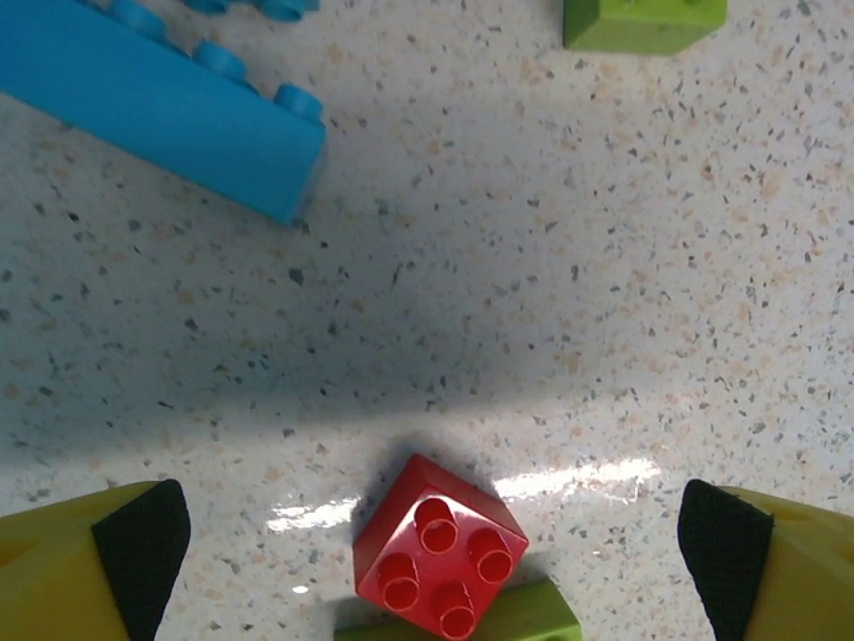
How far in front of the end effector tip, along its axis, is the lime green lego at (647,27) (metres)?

About 0.070 metres.

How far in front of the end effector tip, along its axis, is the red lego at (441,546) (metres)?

About 0.017 metres.

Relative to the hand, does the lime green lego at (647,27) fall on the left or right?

Right.

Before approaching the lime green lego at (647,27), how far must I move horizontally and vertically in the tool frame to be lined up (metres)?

0.048 metres right and 0.079 metres up.

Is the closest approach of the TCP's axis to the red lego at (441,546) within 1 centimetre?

No.

